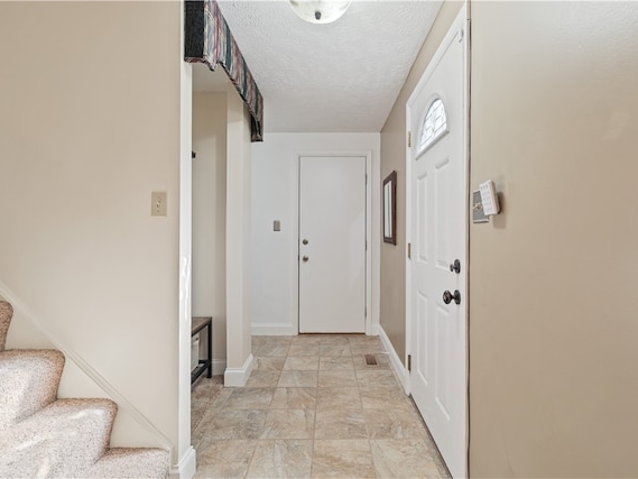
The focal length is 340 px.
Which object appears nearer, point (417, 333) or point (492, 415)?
point (492, 415)

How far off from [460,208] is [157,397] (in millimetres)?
1540

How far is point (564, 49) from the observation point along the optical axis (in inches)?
30.9

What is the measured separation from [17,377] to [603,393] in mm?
1845

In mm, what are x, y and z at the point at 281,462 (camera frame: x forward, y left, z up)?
(1644, 178, -1085)

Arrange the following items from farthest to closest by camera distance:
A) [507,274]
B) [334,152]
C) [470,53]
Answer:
[334,152], [470,53], [507,274]

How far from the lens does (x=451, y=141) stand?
1517mm

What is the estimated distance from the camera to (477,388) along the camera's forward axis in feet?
4.16

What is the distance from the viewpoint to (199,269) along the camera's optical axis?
2.69 m

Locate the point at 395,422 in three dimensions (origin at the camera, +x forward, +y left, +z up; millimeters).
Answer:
(1971, -451, -1075)

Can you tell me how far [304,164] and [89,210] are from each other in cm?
258

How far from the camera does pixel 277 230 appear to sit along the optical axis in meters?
3.80

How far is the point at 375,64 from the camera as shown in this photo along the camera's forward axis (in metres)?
2.25

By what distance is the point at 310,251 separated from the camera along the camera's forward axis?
384cm

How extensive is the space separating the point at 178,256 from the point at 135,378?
22.4 inches

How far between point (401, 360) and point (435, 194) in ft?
4.62

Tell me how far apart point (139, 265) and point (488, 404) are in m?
1.49

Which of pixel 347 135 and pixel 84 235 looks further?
pixel 347 135

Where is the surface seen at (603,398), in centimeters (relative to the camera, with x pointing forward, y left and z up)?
(67, -58, -33)

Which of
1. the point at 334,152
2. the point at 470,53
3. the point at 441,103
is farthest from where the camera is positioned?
the point at 334,152

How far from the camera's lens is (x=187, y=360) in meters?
1.56

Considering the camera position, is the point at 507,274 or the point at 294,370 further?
the point at 294,370

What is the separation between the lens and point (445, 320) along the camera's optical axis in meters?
1.60
